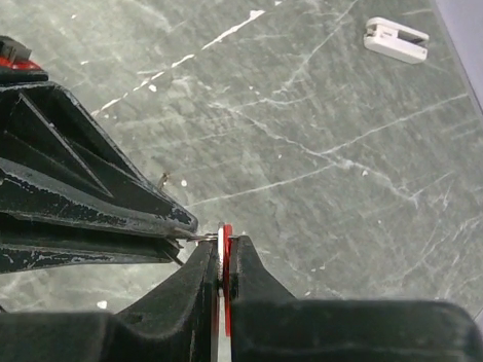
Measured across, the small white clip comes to 4.3 cm.
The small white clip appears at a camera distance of 55.8 cm.
